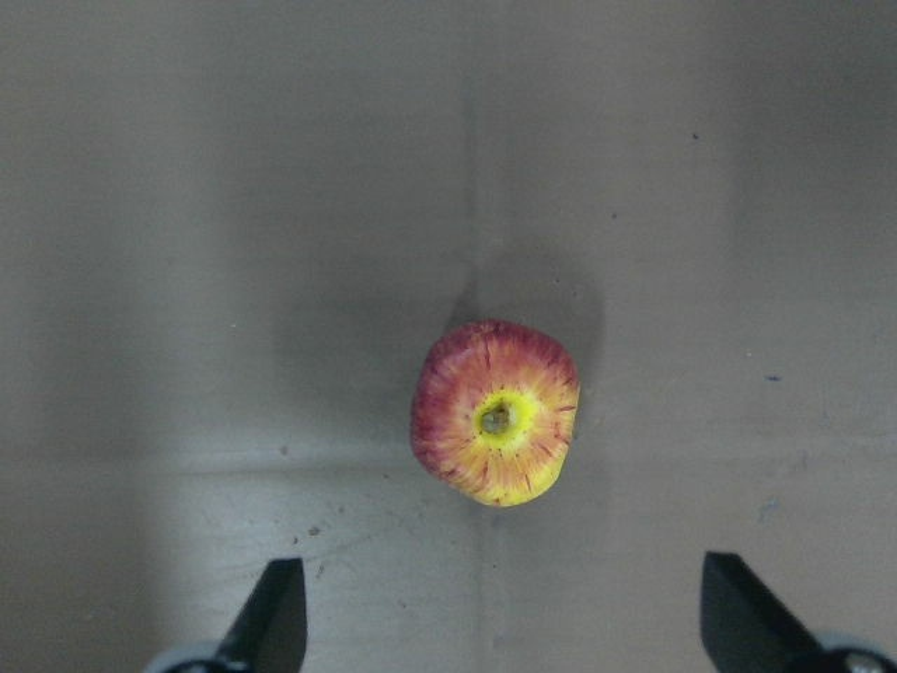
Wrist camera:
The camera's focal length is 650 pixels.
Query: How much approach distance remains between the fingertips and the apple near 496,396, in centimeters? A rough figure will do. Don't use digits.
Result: Eight centimetres.
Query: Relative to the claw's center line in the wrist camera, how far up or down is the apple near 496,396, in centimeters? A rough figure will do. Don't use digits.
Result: Up: three centimetres.
